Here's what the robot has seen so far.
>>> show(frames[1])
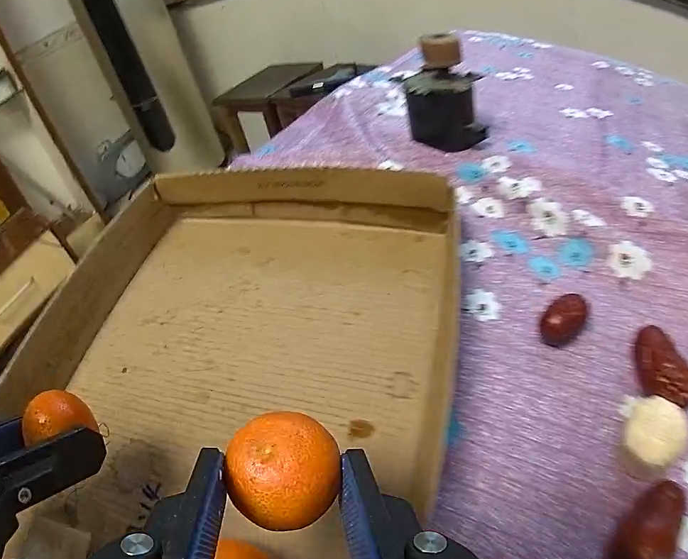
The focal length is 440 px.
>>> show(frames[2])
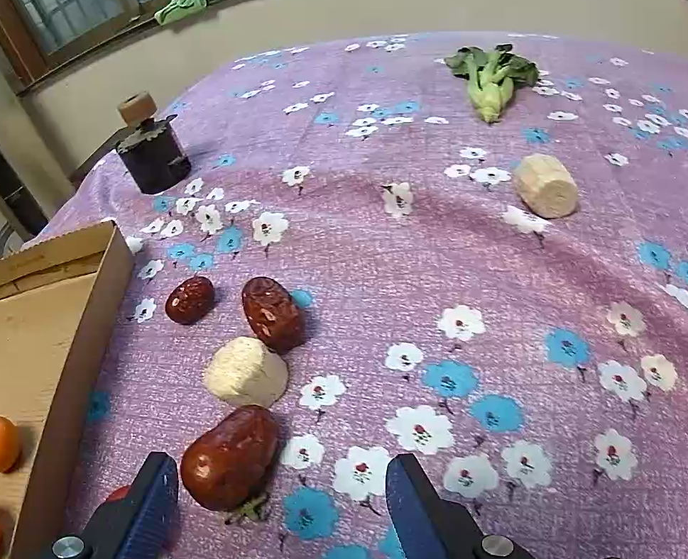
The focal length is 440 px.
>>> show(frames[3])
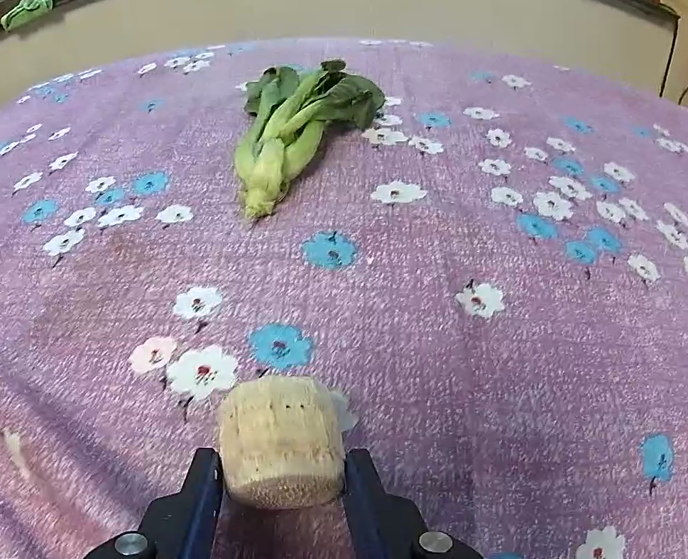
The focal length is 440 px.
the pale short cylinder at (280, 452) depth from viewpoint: 10.0 centimetres.
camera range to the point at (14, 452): 10.5 centimetres.
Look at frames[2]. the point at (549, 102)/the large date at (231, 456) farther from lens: The point at (549, 102).
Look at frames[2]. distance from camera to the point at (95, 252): 29.2 centimetres.
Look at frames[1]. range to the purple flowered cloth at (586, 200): 26.3 centimetres.
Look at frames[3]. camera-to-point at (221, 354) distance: 15.3 centimetres.
